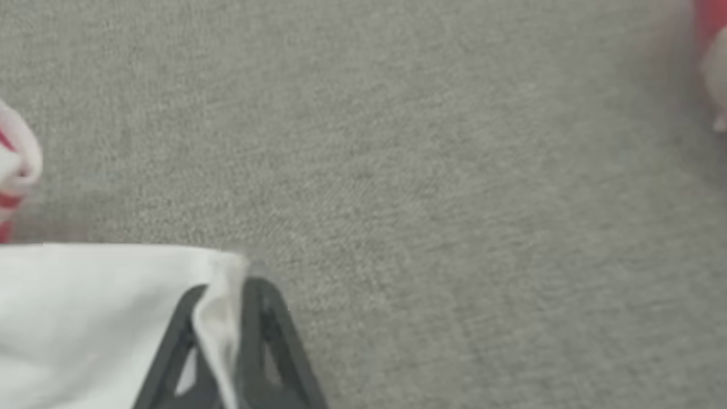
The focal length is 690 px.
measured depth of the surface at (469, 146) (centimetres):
14
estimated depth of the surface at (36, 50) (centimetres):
16
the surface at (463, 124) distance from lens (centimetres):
14
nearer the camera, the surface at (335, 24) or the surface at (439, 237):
surface at (439, 237)
